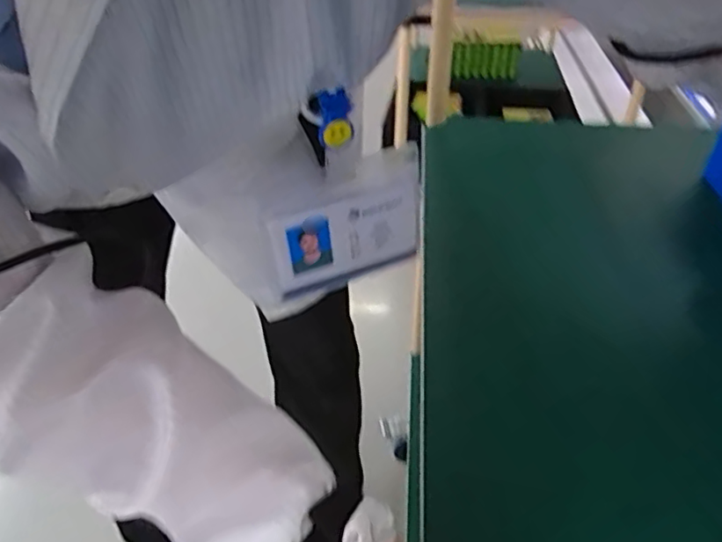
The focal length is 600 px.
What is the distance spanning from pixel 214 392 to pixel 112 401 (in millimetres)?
54

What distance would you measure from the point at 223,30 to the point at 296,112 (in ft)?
0.209

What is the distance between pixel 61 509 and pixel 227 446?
147.3cm

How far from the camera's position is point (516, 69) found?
2086 millimetres

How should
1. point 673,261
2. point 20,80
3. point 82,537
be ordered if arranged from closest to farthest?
point 20,80, point 673,261, point 82,537

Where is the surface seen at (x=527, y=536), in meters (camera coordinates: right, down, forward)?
(0.116, 0.186, 0.420)

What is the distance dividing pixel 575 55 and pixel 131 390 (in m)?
2.605

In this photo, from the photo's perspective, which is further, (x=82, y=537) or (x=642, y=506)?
(x=82, y=537)

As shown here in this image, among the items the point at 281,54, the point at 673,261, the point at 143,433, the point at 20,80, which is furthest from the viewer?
the point at 673,261

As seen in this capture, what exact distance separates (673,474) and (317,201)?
1.073 feet

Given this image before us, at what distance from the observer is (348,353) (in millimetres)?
839

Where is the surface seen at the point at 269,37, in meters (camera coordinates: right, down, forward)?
(-0.039, -0.100, 0.258)

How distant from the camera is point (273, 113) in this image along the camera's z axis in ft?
1.008

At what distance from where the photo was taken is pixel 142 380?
0.317 metres

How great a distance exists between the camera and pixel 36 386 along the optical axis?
0.298m

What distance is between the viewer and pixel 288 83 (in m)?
0.287

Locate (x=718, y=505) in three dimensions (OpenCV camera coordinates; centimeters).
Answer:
(24.3, 16.0, 40.9)

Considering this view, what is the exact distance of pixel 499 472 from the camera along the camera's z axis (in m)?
0.447

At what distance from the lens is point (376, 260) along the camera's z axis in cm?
37.8

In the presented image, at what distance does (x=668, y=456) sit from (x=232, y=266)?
435 millimetres

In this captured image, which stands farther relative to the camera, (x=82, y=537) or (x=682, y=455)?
(x=82, y=537)

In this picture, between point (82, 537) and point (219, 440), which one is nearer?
point (219, 440)

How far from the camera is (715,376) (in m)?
0.502
